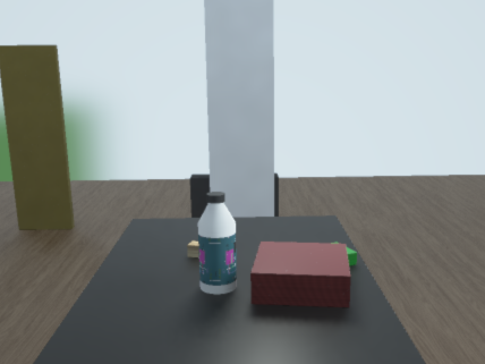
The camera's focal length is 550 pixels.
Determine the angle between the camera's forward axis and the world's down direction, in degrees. 78°.
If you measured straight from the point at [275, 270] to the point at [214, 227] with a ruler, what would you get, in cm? 12.0 centimetres.
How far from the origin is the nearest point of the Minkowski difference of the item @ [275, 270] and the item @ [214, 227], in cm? 3.3 centimetres.
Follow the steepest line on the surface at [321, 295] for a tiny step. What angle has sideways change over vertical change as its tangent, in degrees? 0°.
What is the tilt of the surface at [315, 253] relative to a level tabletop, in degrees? 0°.
